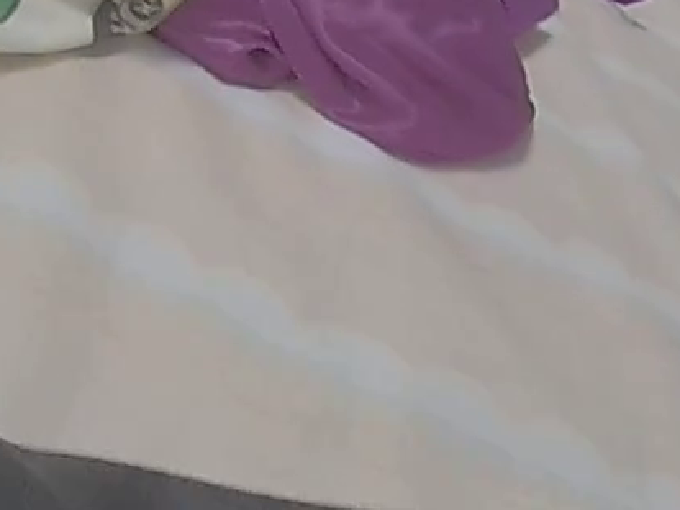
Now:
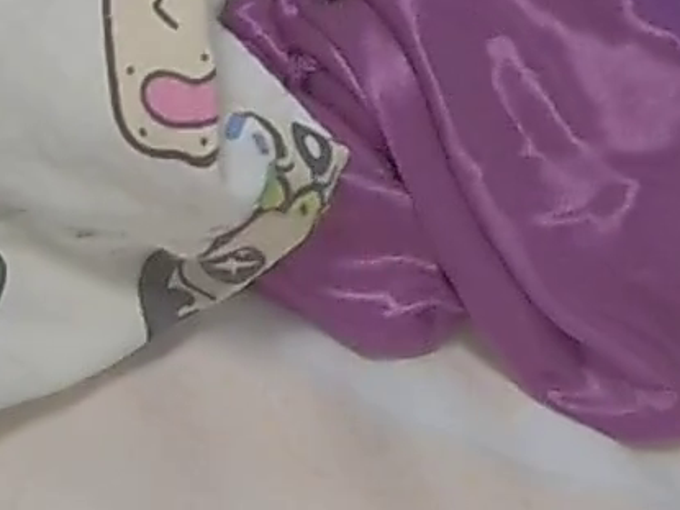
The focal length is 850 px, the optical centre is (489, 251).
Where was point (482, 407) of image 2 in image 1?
[290, 115]
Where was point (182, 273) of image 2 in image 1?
[117, 11]
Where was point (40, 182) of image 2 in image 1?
out of view
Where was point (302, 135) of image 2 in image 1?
out of view
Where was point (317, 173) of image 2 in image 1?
out of view
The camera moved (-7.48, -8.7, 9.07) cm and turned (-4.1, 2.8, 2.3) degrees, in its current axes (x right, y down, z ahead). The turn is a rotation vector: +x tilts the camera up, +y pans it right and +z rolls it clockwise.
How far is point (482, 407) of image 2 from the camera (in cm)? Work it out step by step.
Match in image 1: (290, 115)
Lens distortion: small
With the camera's turn undone = (290, 115) rotated by (4.1, -2.8, -2.3) degrees = (236, 59)
Parallax in y = 59 - 407 = -348 px
Pixels from centre = 59 - 251 = -192 px
Depth = (focal length * move down - pixels from centre * move ahead) / parallax = (850 * (-8.7) - (-192) * 9.07) / (-348) = (-7395 - (-1741.44)) / (-348) = -5653.56 / (-348) = 16.2 cm
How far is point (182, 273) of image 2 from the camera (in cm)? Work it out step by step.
Match in image 1: (117, 11)
Lens distortion: too large to triangulate
Depth by eye: about 13.2 cm
